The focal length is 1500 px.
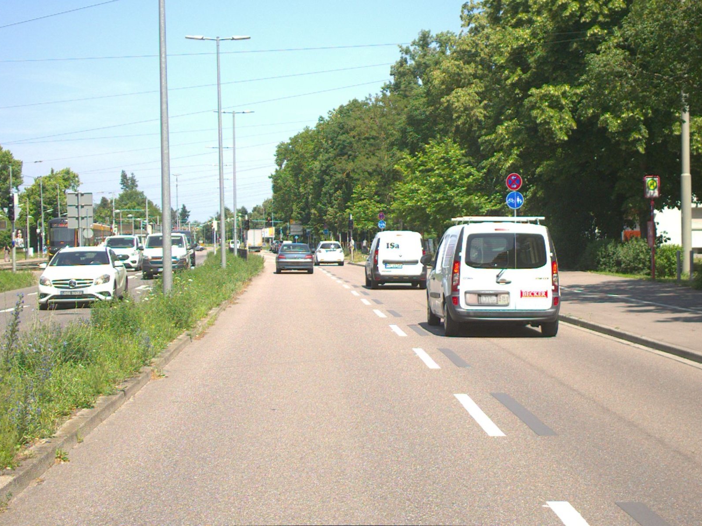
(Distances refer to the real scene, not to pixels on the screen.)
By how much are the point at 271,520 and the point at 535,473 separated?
2333 mm

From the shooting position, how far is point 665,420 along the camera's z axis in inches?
497

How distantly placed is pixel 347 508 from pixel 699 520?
1.97 m

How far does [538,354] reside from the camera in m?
19.4

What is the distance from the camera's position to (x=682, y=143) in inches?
2163

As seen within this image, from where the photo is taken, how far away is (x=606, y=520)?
26.9 ft

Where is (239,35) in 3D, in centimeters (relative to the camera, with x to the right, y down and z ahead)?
(-402, -812, 5401)

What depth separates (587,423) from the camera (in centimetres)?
1249

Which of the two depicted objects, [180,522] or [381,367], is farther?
[381,367]

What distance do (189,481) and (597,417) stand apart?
4590 millimetres

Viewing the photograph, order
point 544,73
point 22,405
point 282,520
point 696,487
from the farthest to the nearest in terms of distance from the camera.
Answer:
point 544,73
point 22,405
point 696,487
point 282,520

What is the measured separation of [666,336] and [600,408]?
26.9 ft

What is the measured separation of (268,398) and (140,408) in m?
1.46

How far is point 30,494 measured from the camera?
8789 millimetres

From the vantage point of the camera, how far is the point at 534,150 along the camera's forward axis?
193ft

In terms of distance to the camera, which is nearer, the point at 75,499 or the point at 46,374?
the point at 75,499

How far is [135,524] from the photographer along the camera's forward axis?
808 centimetres

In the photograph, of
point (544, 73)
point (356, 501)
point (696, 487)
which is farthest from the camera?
point (544, 73)

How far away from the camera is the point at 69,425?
1120 centimetres

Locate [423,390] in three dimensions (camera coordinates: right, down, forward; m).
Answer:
(0.73, 1.26, 15.01)

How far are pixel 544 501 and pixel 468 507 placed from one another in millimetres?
481

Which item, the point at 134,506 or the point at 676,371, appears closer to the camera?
the point at 134,506

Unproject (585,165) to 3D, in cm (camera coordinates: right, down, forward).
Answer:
(1022, -425, 6567)
